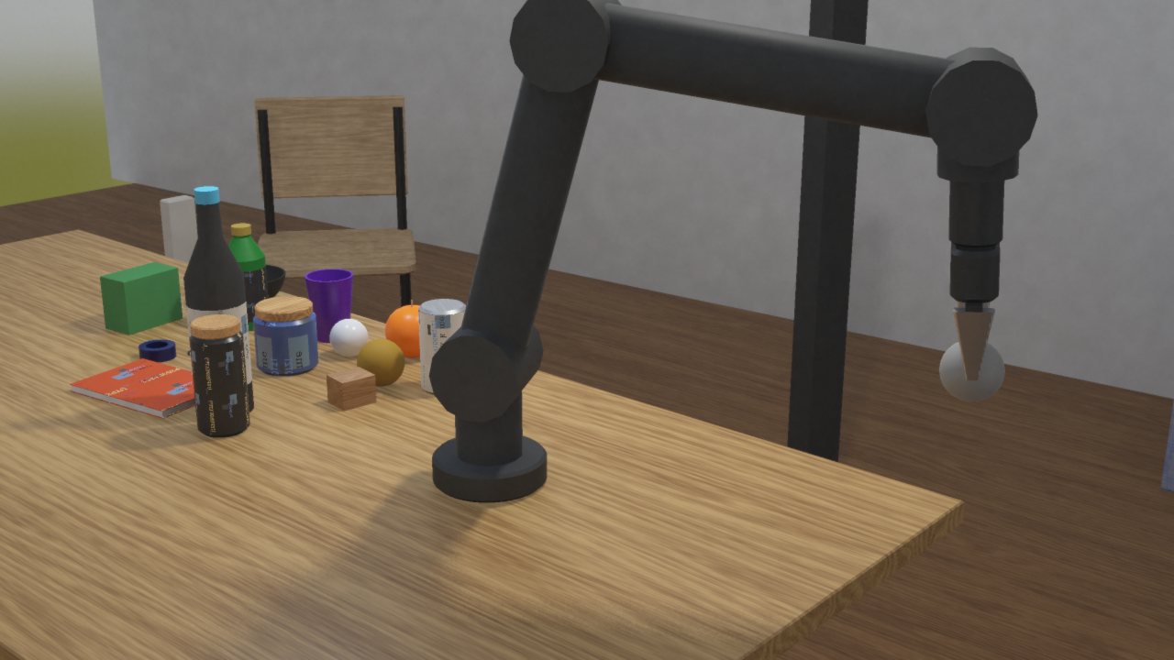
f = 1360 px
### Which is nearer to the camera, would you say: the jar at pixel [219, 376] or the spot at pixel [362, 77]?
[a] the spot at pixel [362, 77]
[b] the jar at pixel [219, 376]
b

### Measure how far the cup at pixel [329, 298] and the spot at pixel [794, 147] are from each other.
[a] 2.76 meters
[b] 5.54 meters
a

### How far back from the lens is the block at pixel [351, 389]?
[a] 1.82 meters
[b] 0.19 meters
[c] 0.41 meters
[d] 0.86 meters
a

